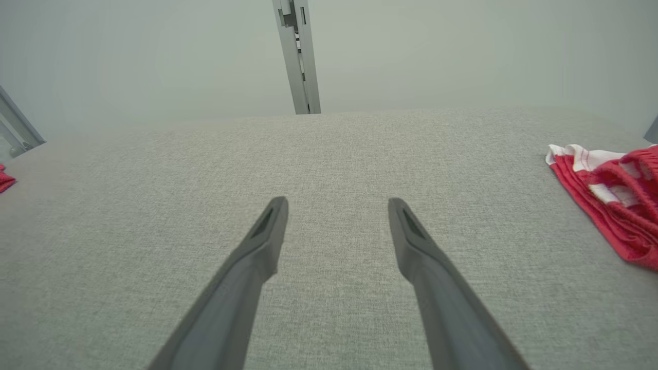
Of the two, the surface at (189, 36) and the surface at (475, 225), the one nearest the camera is the surface at (475, 225).
Looking through the camera, the surface at (399, 338) is about 0.146 m away.
Along the camera's viewing axis, the surface at (532, 63) is 0.578 m out.
Looking through the camera, the surface at (98, 29) is about 0.631 m away.
The distance from the surface at (532, 63) to the surface at (404, 216) is 0.727 m.
Depth comparison of the surface at (609, 233) and the surface at (404, 216): the farther is the surface at (609, 233).
distance from the surface at (399, 338) to the surface at (189, 36) is roughly 0.771 m
